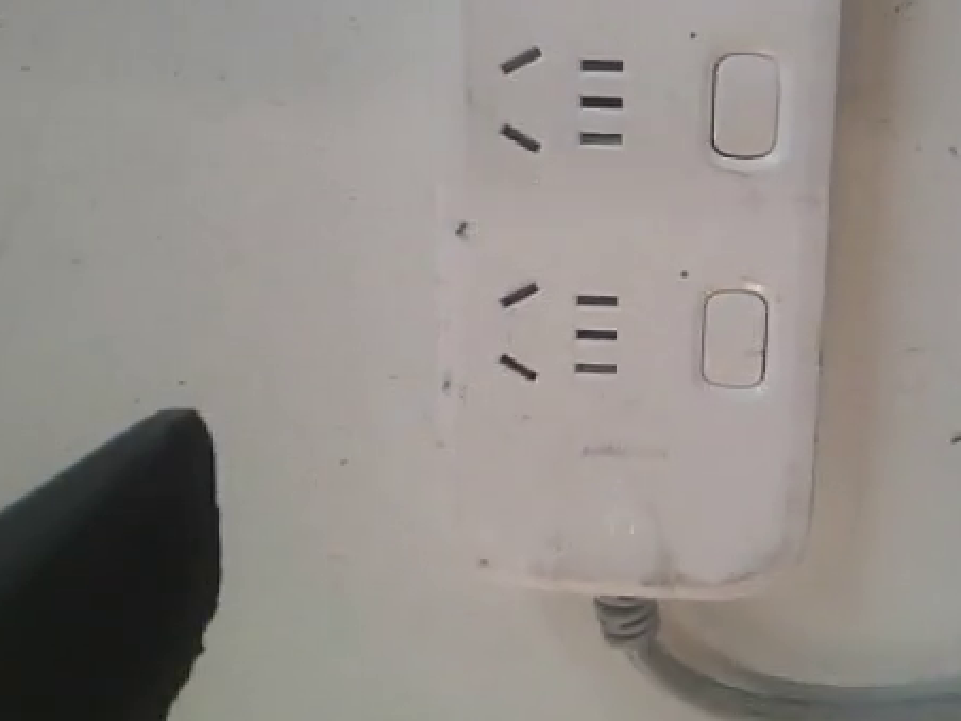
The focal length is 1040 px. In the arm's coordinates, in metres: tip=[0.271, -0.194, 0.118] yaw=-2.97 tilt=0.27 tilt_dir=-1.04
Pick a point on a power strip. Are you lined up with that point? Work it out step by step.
Power strip: pixel (643, 447)
Going straight down, the gripper lands at: (641, 347)
Offset right in the picture: about 0.000 m
Offset up in the picture: about -0.018 m
Picture right, in the arm's axes = (cos(yaw), sin(yaw)) = (cos(-2.97), sin(-2.97)) = (-0.985, -0.171)
Picture up, in the arm's axes = (-sin(yaw), cos(yaw)) = (0.171, -0.985)
Move = offset right * picture right + offset up * picture up = 0.000 * (-0.985, -0.171) + (-0.018) * (0.171, -0.985) = (-0.003, 0.018) m
New position = tip + move = (0.271, -0.194) + (-0.003, 0.018) = (0.268, -0.176) m
Distance to move = sqrt((-0.003)^2 + 0.018^2) = 0.018 m
Lined up (within 0.02 m)? 0.018 < 0.02, so yes
